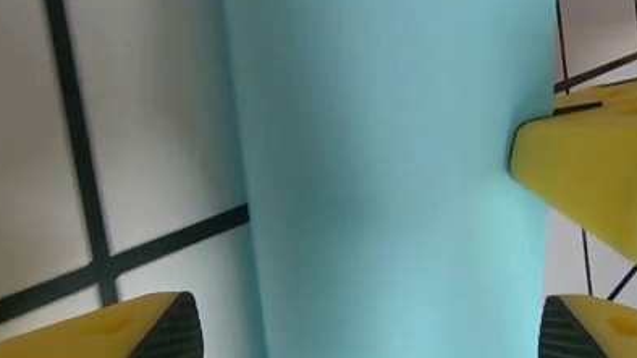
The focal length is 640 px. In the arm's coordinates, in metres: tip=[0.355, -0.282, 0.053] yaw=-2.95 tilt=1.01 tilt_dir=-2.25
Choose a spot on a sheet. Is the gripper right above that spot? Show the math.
Sheet: pixel (380, 104)
Going straight down, the gripper lands at: (190, 287)
Error right in the image: about 0.031 m
Error up in the image: about 0.036 m
Image right, in the arm's axes = (cos(yaw), sin(yaw)) = (cos(-2.95), sin(-2.95)) = (-0.982, -0.190)
Image up, in the arm's axes = (-sin(yaw), cos(yaw)) = (0.190, -0.982)
Move = error right * image right + error up * image up = 0.031 * (-0.982, -0.190) + 0.036 * (0.190, -0.982) = (-0.024, -0.041) m
Goal = tip + move = (0.355, -0.282) + (-0.024, -0.041) = (0.331, -0.323) m
Distance to move = sqrt((-0.024)^2 + (-0.041)^2) = 0.048 m
Lined up (within 0.02 m)? 0.048 >= 0.02, so no
